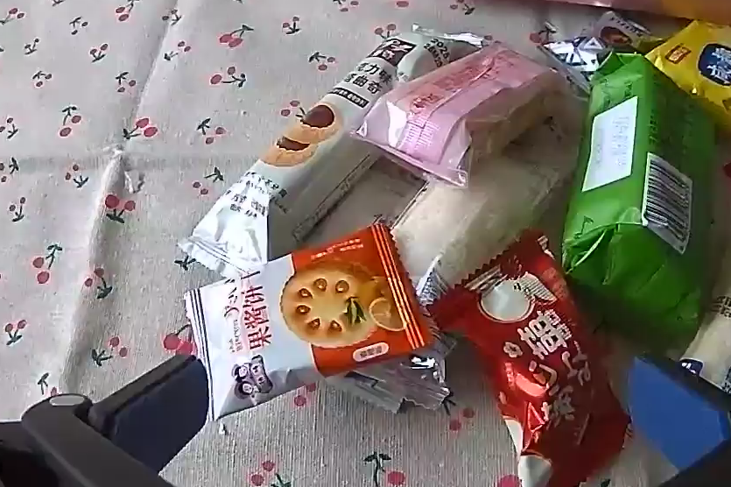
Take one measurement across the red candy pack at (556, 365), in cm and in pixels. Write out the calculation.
Actual size ≈ 3.4 cm
Edge pixels: (495, 396), (595, 347)
Apparent size = √((595 − 495)² + (396 − 347)²) = 111 px
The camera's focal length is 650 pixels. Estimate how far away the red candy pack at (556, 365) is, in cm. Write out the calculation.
Depth = focal length × actual size ÷ apparent size = 650 × 3.4 ÷ 111 = 19.9 cm
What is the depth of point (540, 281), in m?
0.20
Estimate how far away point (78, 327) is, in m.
0.22
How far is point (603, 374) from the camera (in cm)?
19.9
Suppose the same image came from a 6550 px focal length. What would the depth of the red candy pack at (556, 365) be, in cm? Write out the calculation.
Depth = focal length × actual size ÷ apparent size = 6550 × 3.4 ÷ 111 = 200.6 cm
